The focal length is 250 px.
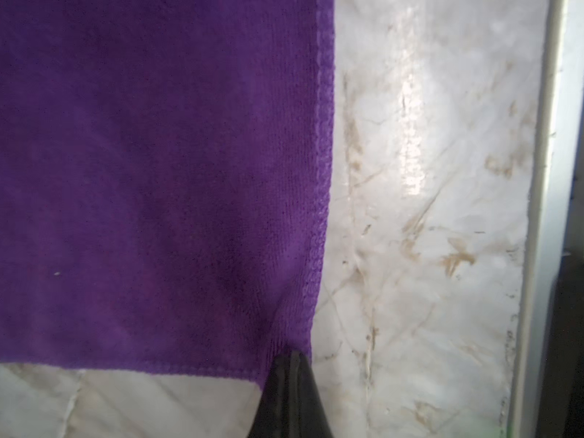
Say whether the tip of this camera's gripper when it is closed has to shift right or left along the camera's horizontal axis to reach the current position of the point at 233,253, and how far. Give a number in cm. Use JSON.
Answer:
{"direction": "left", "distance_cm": 2.3}

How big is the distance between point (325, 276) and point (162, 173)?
0.073 meters

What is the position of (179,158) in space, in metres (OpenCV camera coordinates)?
(-0.041, -0.020, 0.090)

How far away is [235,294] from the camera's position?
99 millimetres

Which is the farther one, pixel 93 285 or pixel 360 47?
pixel 93 285

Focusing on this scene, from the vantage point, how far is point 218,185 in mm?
91

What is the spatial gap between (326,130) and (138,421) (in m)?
0.171

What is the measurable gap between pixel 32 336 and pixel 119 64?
0.119 metres

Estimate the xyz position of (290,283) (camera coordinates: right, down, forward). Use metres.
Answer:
(-0.001, 0.023, 0.094)

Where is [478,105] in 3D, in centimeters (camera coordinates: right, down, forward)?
(6.2, -3.5, 8.2)

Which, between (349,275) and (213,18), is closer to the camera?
(213,18)

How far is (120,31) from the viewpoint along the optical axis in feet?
0.264

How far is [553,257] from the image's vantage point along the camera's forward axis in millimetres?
93

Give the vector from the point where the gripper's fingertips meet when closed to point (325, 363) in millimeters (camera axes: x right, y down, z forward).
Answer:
(15, 11, 20)

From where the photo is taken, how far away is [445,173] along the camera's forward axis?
0.289ft

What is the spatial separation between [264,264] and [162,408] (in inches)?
4.09

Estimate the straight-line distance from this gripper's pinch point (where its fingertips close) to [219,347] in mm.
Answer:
33

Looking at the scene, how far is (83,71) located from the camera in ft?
0.275

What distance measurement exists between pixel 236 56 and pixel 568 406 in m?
0.181

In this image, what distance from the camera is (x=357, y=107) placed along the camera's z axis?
8.4 cm

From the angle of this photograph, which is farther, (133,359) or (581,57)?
(133,359)

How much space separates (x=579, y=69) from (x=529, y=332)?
9.3 centimetres

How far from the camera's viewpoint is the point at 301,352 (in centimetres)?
9.1

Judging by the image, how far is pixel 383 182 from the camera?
0.090 m

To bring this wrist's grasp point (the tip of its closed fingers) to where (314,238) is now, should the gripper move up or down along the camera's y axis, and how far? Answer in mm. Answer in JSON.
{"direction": "up", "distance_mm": 46}
